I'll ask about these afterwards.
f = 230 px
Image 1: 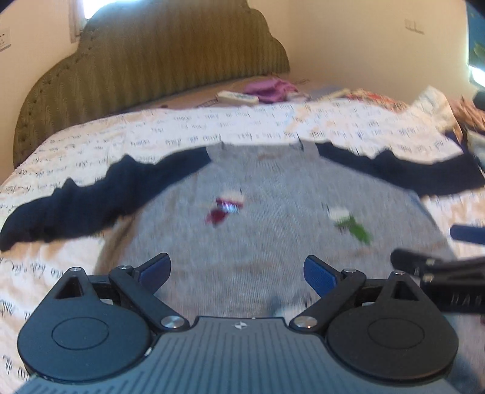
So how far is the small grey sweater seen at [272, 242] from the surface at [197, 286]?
around 93 mm
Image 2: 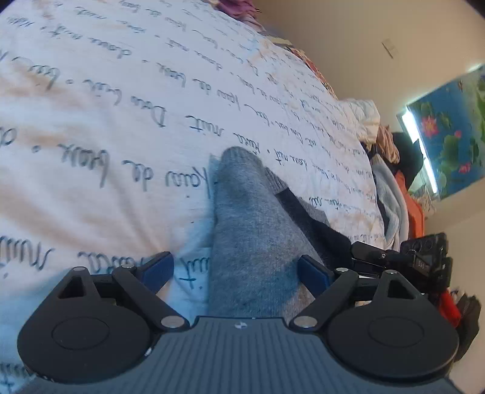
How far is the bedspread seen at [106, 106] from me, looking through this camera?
around 140 mm
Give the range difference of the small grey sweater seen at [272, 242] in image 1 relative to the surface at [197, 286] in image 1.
around 42 mm
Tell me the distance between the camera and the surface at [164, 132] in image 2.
around 175 mm
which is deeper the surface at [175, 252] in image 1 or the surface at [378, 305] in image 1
the surface at [175, 252] in image 1
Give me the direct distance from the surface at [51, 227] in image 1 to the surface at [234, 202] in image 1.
around 265 mm
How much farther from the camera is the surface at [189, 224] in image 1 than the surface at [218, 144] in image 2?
47 mm
